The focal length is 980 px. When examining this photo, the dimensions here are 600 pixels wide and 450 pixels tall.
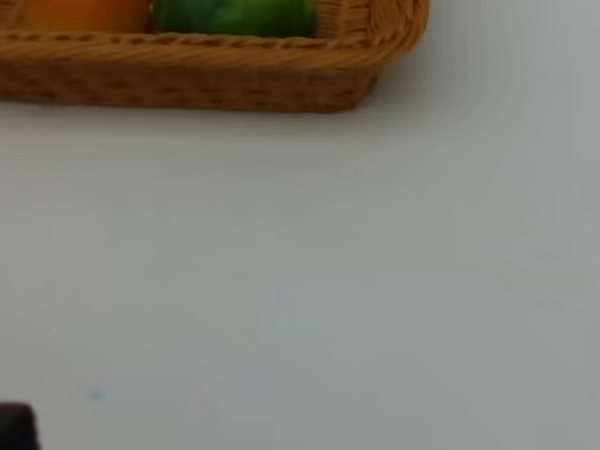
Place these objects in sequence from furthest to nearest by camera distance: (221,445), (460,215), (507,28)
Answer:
(507,28), (460,215), (221,445)

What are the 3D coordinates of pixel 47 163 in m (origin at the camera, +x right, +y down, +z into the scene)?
(-0.134, -0.033, 0.540)

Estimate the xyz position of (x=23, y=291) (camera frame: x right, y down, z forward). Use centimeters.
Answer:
(-13.1, 3.1, 48.5)

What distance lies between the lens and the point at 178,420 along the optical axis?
0.43 m

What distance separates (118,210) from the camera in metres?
0.52

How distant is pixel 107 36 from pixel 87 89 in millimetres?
53

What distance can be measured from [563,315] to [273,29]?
0.21 meters

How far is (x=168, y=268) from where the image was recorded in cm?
48.9

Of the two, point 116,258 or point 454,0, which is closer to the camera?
point 116,258

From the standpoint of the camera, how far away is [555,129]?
537 mm

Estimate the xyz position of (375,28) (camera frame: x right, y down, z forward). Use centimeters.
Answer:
(4.5, -11.8, 58.1)

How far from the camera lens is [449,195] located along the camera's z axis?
1.672 feet

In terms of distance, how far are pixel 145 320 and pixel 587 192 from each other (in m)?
0.23

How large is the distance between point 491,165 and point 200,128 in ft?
0.53

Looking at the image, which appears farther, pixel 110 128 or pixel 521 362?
pixel 110 128

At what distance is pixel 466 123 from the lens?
1.787ft

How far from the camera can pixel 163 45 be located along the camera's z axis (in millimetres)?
496

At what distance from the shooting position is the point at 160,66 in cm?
51.1

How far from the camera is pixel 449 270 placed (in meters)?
0.48

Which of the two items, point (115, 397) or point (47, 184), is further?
point (47, 184)

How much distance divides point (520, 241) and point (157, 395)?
190mm

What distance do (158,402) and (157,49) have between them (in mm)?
173

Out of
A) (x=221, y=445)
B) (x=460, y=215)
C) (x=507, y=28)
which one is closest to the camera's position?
(x=221, y=445)
